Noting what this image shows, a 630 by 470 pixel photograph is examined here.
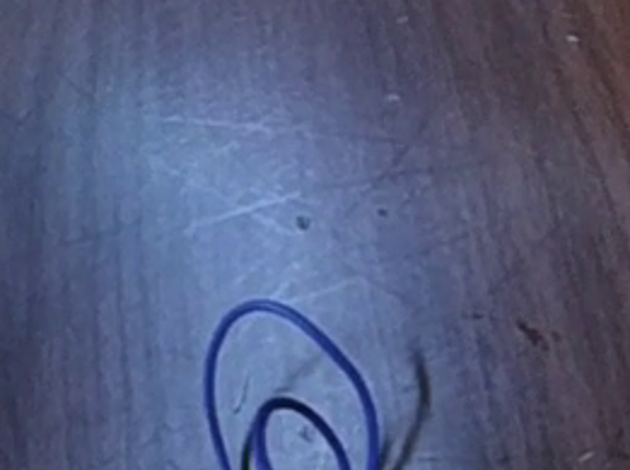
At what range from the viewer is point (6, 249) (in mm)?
205

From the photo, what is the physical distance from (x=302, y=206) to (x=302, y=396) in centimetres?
4.0

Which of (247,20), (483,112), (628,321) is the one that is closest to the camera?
(628,321)

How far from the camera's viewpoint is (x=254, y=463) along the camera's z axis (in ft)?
0.527

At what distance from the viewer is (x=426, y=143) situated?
0.163 metres

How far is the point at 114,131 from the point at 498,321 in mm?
106

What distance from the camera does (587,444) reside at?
13.6cm

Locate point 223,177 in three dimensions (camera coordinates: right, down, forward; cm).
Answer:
(-2.0, -1.3, 18.1)

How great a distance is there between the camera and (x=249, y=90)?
18.4 cm

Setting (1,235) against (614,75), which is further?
(1,235)

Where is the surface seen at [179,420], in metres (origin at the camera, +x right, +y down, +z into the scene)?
(-0.029, 0.039, 0.170)

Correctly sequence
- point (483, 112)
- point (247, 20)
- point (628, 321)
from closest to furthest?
1. point (628, 321)
2. point (483, 112)
3. point (247, 20)

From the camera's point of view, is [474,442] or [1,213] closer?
[474,442]

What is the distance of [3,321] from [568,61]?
5.81 inches

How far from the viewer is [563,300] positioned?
144 mm

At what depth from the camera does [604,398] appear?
0.449 feet

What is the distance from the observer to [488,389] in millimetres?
146

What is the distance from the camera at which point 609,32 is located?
0.153 meters

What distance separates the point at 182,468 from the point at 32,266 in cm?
6.8

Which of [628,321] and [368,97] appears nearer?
[628,321]

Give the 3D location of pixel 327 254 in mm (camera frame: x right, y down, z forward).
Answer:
(2, 4, 166)
